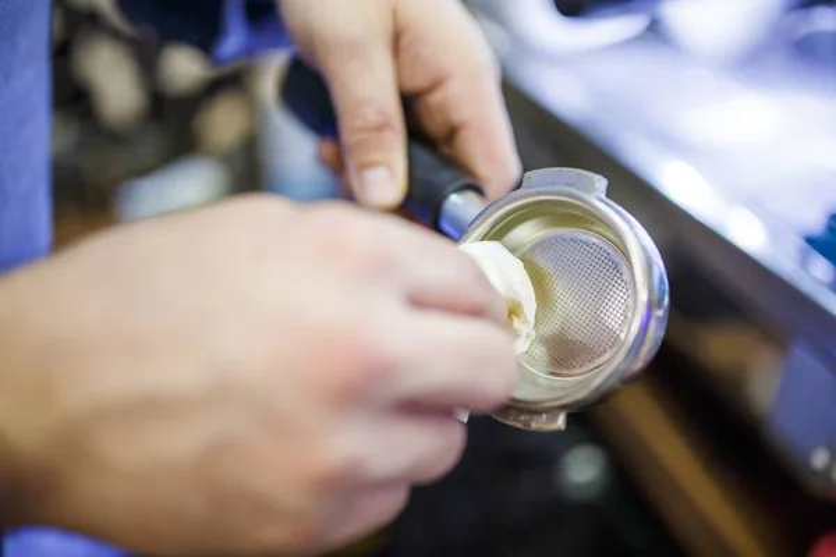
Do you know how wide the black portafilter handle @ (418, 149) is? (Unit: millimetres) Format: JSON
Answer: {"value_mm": 30}
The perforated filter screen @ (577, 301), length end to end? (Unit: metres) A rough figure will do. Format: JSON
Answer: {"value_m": 0.05}
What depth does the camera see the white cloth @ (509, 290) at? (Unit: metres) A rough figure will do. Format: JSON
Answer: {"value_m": 0.37}
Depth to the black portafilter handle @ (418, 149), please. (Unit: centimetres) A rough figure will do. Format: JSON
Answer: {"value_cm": 48}
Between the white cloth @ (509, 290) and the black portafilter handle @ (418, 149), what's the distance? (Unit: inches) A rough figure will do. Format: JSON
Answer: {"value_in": 5}
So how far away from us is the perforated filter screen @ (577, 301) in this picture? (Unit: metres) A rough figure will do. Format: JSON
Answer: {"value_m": 0.39}
